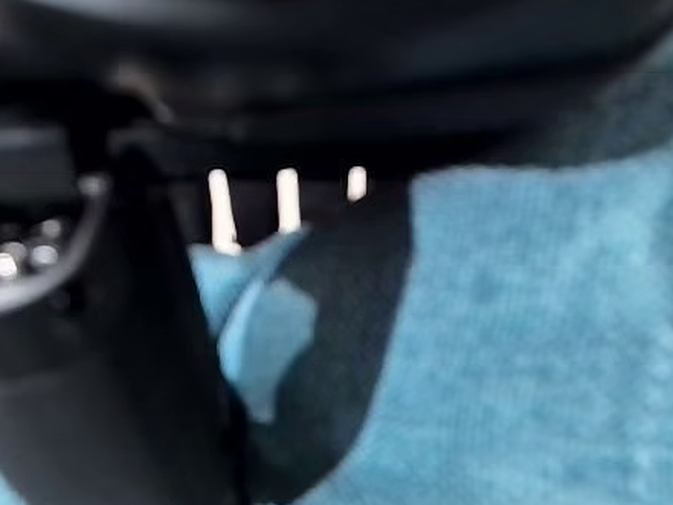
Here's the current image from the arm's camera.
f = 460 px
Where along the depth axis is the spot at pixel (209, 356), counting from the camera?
0.086 metres
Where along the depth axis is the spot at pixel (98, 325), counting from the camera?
0.064 metres
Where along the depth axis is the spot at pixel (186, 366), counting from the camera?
0.080 metres
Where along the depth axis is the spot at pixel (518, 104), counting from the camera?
0.062 metres
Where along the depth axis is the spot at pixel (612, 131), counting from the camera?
0.101 metres
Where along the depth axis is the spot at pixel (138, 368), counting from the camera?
0.071 metres
